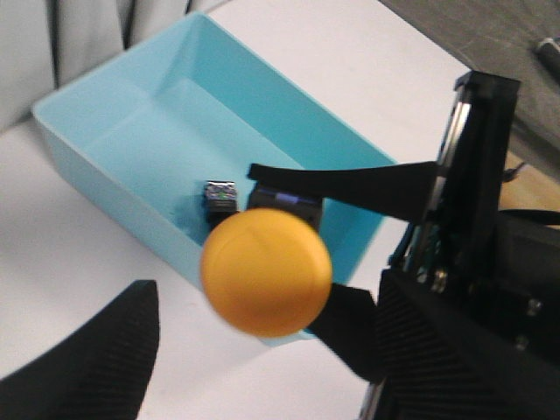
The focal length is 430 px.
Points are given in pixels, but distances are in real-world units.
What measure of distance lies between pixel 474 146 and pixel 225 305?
4.30 inches

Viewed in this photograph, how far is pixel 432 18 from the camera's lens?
0.92m

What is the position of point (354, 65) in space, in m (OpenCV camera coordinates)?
(0.124, -0.209, 0.716)

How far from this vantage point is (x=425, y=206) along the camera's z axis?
0.15 metres

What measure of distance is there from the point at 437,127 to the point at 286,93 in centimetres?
33.0

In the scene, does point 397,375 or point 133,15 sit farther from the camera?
point 133,15

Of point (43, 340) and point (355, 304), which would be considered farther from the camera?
point (43, 340)

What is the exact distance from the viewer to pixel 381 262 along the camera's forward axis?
544 mm

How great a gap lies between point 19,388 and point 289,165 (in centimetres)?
50.4

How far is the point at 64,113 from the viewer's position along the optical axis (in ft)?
1.34

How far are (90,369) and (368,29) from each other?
806 millimetres

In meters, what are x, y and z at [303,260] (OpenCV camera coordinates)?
(0.006, 0.019, 0.117)

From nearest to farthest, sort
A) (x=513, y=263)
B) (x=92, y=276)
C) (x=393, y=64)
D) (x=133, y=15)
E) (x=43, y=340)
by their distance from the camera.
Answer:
(x=513, y=263) → (x=43, y=340) → (x=92, y=276) → (x=133, y=15) → (x=393, y=64)

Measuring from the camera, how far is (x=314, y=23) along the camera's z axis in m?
0.73

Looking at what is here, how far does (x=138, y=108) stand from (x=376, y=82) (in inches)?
15.41

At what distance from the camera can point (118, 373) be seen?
8.5cm

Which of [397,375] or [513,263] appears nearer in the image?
[397,375]

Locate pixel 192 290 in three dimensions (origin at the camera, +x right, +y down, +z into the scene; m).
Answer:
(-0.091, 0.104, 0.449)

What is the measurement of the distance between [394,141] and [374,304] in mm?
512

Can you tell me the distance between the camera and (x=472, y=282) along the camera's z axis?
152 millimetres

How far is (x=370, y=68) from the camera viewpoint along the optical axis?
2.391 feet

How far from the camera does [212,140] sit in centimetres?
54.4

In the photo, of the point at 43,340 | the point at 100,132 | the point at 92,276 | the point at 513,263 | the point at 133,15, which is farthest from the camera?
the point at 133,15
